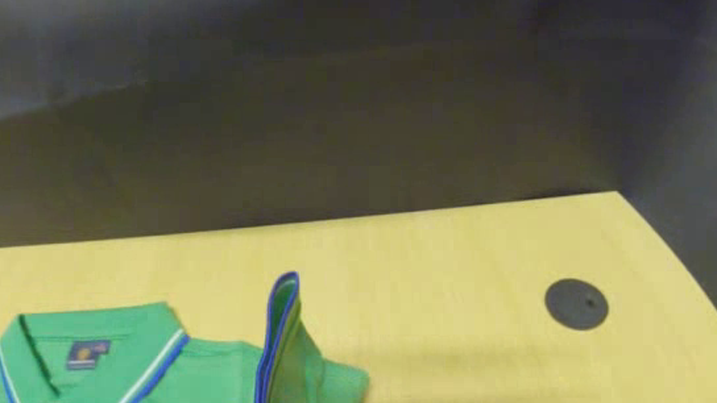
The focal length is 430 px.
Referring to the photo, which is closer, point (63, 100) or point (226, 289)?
point (63, 100)

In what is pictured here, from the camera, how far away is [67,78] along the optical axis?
247 millimetres

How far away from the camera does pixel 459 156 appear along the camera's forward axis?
0.36 meters

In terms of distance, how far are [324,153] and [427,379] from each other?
0.679ft

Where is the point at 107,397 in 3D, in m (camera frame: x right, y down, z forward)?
(-0.164, 0.152, 0.219)

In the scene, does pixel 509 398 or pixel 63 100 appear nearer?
pixel 509 398

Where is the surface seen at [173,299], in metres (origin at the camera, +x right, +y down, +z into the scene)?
(-0.151, 0.093, 0.316)

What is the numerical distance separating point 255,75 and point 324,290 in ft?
0.63

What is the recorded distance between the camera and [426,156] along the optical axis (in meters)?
0.35

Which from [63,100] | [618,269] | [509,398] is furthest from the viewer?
[618,269]

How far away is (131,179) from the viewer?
0.33 metres

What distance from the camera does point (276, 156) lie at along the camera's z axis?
0.33 m

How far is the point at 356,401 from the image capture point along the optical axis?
23.4 centimetres

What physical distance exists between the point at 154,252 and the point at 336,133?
217 mm

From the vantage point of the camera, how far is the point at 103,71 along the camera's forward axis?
0.25 metres

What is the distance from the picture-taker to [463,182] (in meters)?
0.38

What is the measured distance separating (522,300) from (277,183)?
0.23 meters

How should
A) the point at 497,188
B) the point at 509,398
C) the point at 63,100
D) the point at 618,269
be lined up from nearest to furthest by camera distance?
the point at 509,398
the point at 63,100
the point at 618,269
the point at 497,188

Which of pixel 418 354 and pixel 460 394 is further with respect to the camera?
pixel 418 354

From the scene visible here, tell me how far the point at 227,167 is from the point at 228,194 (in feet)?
0.11

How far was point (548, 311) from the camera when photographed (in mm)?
292

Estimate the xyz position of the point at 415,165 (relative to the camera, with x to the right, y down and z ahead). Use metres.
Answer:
(0.050, -0.035, 0.360)

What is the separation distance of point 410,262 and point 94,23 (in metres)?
0.32
